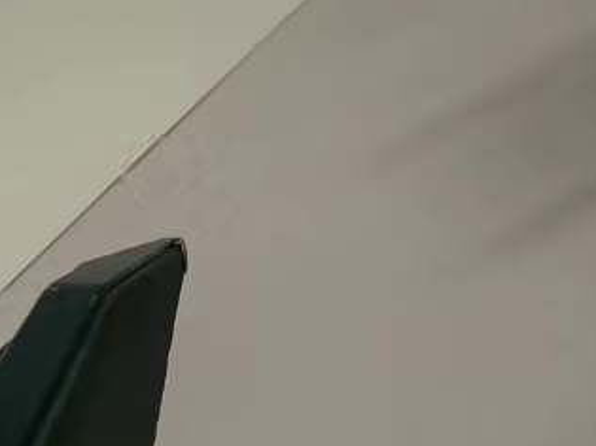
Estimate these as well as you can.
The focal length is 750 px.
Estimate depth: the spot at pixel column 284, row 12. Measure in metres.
0.528

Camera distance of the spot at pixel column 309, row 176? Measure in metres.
0.378

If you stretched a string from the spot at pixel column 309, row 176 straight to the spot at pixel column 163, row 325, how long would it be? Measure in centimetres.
28.7

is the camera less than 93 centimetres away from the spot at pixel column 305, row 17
Yes.

